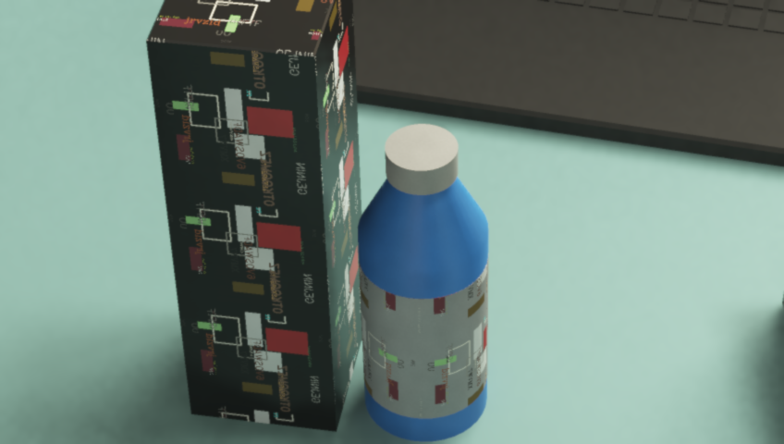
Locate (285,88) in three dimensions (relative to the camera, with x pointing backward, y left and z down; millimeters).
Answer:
(-849, 41, -52)

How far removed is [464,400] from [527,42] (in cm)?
27.4

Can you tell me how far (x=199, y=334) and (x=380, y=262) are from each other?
9.5 cm

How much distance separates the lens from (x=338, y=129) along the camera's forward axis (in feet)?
2.960

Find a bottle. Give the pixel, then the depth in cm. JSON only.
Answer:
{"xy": [423, 291], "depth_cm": 91.0}

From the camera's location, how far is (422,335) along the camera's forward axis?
92.6cm

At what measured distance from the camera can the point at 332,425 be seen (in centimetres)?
97.3

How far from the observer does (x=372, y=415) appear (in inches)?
38.58

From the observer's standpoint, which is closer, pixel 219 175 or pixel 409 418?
pixel 219 175

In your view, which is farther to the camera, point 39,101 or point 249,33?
point 39,101

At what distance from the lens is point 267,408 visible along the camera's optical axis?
0.973m

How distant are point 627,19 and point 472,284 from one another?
0.310m

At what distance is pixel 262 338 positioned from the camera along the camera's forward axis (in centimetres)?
94.4

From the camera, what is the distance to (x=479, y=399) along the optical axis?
97.2cm

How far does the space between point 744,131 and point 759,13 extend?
101 millimetres

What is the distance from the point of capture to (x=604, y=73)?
1.147 metres

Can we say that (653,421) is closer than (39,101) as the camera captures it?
Yes

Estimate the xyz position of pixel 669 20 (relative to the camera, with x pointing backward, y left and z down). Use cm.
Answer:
(-118.0, -15.0, -10.9)
